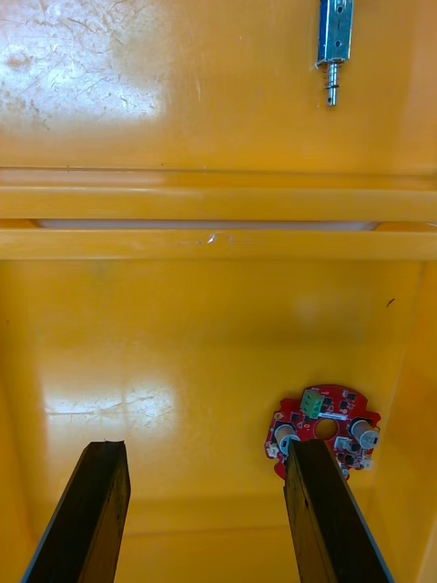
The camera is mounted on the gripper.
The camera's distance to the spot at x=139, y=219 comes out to 17 centimetres.
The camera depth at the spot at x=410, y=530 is 27 centimetres.
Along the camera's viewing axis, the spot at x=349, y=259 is 18 centimetres out.
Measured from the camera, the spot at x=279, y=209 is 17 centimetres away.
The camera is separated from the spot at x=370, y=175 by 23 centimetres.
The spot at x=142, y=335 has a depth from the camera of 25 centimetres.
